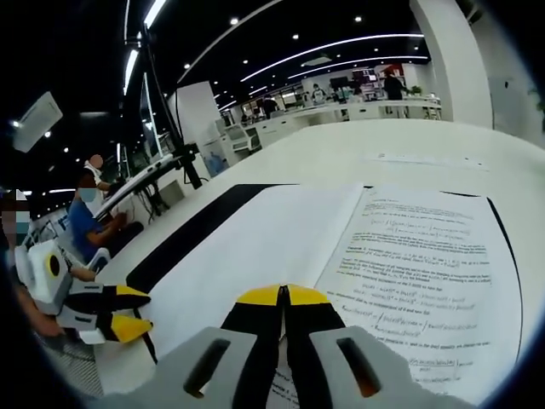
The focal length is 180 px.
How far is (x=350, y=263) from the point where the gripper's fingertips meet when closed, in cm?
5.5

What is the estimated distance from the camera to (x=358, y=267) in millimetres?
124

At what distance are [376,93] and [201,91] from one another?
14.608ft

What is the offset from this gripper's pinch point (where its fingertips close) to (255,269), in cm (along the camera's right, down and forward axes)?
(-2.7, -0.5, 3.7)

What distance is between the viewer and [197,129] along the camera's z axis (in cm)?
383.0

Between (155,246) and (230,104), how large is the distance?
6.10 m

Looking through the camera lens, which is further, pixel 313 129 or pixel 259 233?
pixel 313 129

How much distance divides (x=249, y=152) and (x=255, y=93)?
11.539 ft

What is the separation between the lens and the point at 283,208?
246 millimetres

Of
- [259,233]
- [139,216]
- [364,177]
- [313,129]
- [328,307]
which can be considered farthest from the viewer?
[139,216]

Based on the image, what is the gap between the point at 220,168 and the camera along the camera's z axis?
12.128 ft

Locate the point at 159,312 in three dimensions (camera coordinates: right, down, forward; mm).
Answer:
(-132, 113, 140)

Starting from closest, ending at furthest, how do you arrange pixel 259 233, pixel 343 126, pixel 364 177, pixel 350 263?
pixel 350 263, pixel 259 233, pixel 364 177, pixel 343 126

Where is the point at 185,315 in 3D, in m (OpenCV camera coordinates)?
(-0.090, 0.101, 0.131)

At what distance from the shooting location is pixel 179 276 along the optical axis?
0.19m

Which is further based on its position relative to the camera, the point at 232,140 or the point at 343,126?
the point at 232,140

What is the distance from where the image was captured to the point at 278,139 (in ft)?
8.35

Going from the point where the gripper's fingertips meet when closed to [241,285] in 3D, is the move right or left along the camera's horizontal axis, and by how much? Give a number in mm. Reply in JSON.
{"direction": "left", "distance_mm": 39}

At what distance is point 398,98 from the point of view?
2.78 metres

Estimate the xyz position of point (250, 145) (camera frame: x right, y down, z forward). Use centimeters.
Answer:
(-50.0, -108.5, 291.3)

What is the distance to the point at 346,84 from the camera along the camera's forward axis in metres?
4.17

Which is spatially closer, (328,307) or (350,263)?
(328,307)

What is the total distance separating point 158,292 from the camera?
168 millimetres

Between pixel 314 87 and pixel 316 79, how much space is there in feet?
1.03

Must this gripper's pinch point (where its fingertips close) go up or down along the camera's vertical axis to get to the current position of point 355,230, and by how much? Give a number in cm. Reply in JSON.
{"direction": "up", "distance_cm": 4.1}

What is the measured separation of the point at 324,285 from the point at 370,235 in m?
0.06

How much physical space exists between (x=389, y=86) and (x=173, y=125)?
14.259 feet
